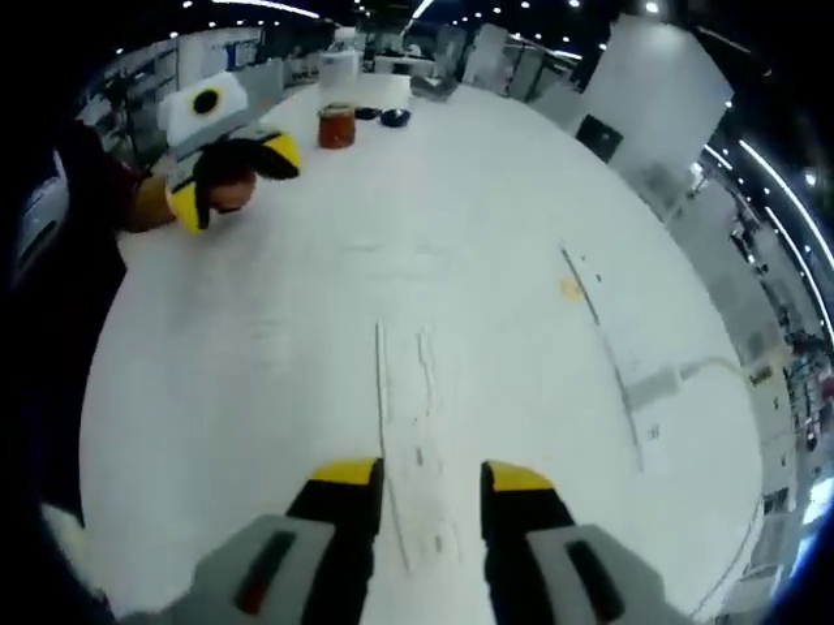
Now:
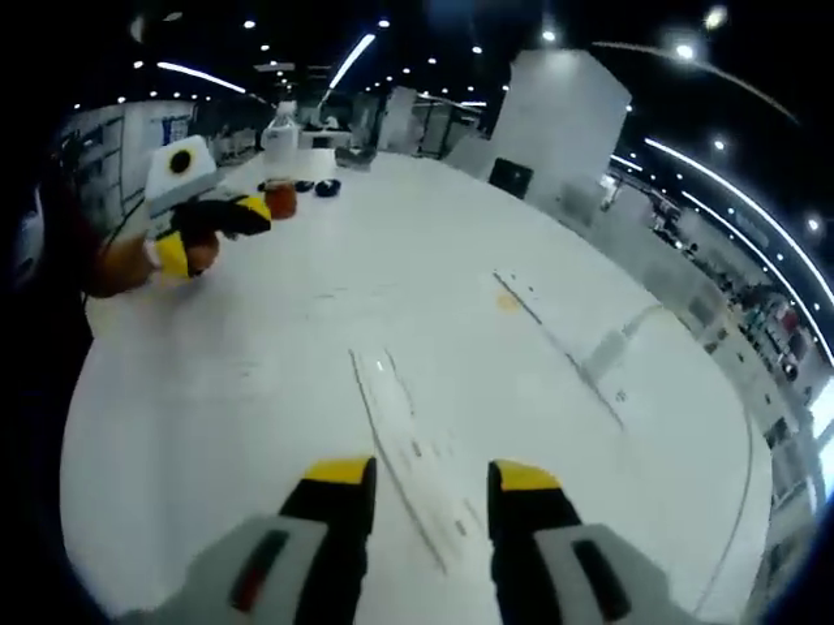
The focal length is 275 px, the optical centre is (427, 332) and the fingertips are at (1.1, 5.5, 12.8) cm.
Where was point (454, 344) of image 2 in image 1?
[499, 331]
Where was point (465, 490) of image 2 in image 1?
[461, 496]
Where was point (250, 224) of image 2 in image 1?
[278, 169]
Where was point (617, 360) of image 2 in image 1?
[664, 397]
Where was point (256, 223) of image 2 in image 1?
[283, 168]
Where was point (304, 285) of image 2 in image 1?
[346, 231]
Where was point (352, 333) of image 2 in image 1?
[388, 299]
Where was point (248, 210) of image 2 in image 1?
[275, 153]
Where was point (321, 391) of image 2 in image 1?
[340, 365]
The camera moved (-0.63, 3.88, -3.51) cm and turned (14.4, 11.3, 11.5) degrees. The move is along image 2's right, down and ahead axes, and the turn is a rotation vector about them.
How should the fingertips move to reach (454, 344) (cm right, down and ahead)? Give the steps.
Match in image 1: (499, 331)
Lens distortion: small
Without the rotation = (499, 331) rotated by (-14.4, -11.3, -11.5) degrees = (450, 391)
Parallax in y = 391 - 344 = 47 px
Pixels from centre = 391 - 332 = 59 px
Depth = (focal length * move down - pixels from centre * move ahead) / parallax = (275 * 3.88 - 59 * (-3.51)) / 47 = (1067 - (-207.09)) / 47 = 1274.09 / 47 = 27.1 cm
Right of the camera = (x - centre x) * depth / focal length = (454 - 427) * 27.1 / 275 = 2.7 cm
Down from the camera = (y - centre y) * depth / focal length = (344 - 332) * 27.1 / 275 = 1.2 cm
Offset = (right, down, depth) - fingertips = (2.7, 1.2, 27.1) - (1.1, 5.5, 12.8) = (1.6, -4.3, 14.3) cm
Would closing now pinch that exact spot? no
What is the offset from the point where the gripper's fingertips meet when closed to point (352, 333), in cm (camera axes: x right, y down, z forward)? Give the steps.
Match in image 1: (388, 299)
Lens distortion: small
Without the rotation = (388, 299) rotated by (-14.4, -11.3, -11.5) degrees = (331, 383)
Parallax in y = 383 - 333 = 50 px
Pixels from centre = 383 - 332 = 51 px
Depth = (focal length * move down - pixels from centre * move ahead) / parallax = (275 * 3.88 - 51 * (-3.51)) / 50 = (1067 - (-179.01)) / 50 = 1246.01 / 50 = 24.9 cm
Right of the camera: about -7.0 cm
Down from the camera: about 0.1 cm
Offset = (right, down, depth) - fingertips = (-7.0, 0.1, 24.9) - (1.1, 5.5, 12.8) = (-8.1, -5.4, 12.1) cm
Would closing now pinch that exact spot? no
